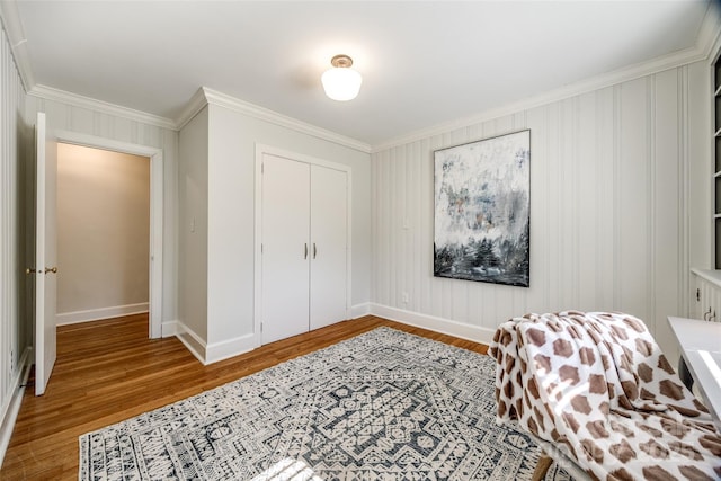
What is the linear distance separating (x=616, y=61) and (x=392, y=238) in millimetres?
2720

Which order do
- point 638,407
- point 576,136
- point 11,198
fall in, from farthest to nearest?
1. point 576,136
2. point 11,198
3. point 638,407

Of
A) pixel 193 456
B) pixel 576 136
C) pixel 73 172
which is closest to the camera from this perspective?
pixel 193 456

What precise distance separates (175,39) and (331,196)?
2171 millimetres

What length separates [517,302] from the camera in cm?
292

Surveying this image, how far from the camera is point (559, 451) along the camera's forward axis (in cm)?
104

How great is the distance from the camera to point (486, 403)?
2008 mm

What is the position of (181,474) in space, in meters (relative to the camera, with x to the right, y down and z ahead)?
(-0.87, 1.14, 1.42)

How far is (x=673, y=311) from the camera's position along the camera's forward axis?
2.18 m

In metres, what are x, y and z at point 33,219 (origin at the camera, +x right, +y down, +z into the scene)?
(-2.93, -0.19, 2.62)

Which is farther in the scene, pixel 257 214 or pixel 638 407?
pixel 257 214

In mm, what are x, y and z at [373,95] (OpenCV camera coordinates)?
(122, -1366, 2750)

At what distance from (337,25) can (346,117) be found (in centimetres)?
143

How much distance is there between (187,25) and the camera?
1850 mm

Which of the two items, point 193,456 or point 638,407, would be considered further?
point 193,456

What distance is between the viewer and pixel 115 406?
1989 millimetres

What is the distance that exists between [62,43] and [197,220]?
60.4 inches

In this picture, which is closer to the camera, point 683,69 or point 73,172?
point 683,69

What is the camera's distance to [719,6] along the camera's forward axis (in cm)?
167

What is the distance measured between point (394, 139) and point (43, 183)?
346 centimetres

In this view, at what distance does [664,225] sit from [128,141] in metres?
4.90

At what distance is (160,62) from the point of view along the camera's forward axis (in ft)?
7.33

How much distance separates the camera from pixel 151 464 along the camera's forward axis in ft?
4.85
